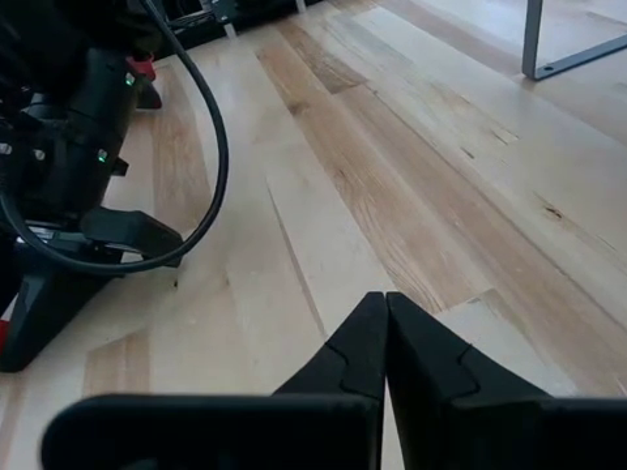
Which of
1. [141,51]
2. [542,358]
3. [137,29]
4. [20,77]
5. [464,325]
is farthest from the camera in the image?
[141,51]

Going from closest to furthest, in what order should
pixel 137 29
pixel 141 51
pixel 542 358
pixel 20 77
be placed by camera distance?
pixel 542 358
pixel 20 77
pixel 137 29
pixel 141 51

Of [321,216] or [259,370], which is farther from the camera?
[321,216]

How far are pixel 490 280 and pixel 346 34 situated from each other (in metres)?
0.40

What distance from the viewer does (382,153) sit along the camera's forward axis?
1.044 feet

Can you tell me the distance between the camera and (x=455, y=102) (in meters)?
0.34

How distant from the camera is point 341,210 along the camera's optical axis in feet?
0.93

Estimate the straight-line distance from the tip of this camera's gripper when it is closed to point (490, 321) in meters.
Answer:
0.11

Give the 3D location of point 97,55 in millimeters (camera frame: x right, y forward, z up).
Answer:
(-131, 268, 110)

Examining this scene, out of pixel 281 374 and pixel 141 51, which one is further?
pixel 141 51

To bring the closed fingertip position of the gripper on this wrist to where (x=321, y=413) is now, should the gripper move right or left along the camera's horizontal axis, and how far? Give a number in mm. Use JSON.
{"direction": "left", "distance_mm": 18}

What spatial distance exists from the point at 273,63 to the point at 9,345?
385 millimetres

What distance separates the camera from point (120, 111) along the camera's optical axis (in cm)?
27.6

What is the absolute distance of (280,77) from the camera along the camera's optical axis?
470 mm

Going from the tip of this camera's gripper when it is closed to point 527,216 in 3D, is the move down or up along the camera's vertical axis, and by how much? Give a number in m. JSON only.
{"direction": "up", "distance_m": 0.030}

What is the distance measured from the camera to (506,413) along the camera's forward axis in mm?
41

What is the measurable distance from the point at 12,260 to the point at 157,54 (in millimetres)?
432

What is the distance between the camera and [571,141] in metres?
0.27

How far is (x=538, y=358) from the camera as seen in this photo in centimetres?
17.9

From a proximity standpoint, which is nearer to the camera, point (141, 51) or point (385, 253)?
point (385, 253)

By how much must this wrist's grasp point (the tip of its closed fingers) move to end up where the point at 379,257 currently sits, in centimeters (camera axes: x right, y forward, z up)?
(2.0, 13.8, 0.6)

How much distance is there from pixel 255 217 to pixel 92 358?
0.13 meters

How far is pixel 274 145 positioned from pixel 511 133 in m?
0.19

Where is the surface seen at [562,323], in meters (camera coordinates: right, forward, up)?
(0.115, 0.186, -0.041)

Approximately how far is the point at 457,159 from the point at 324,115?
0.14m

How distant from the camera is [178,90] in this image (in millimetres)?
515

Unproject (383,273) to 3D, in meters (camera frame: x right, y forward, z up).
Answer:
(0.040, 0.237, -0.022)
